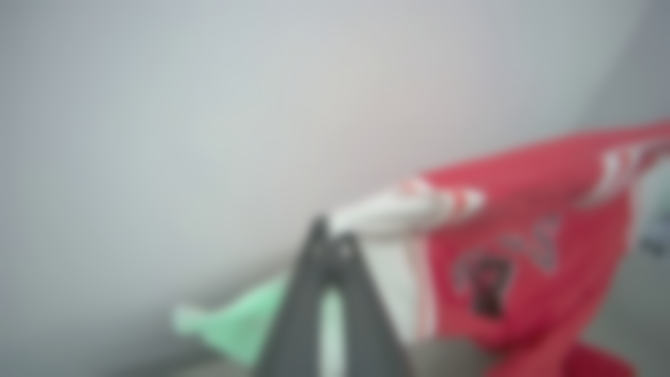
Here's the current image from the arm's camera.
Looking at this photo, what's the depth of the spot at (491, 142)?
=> I'd estimate 35.6 cm.
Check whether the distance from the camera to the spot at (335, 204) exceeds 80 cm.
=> No
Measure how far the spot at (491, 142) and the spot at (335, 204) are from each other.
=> Roughly 23.8 cm.
